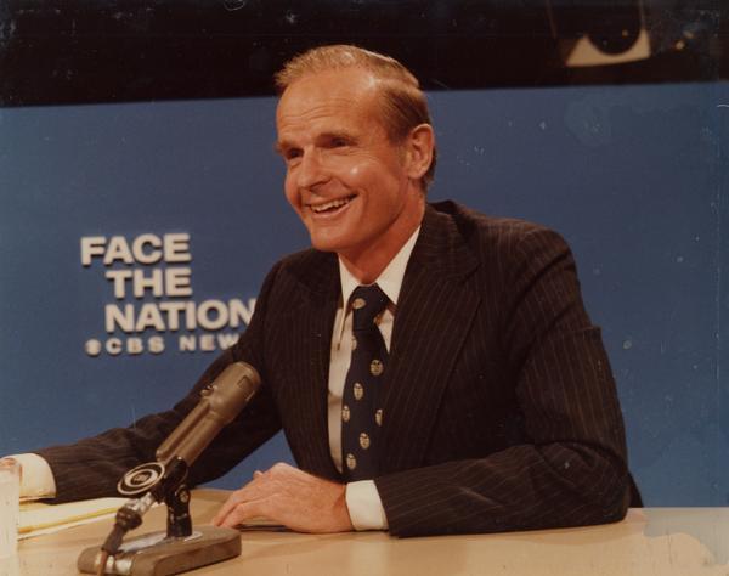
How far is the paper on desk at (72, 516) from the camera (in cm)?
223.1
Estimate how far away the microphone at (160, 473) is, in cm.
201.3
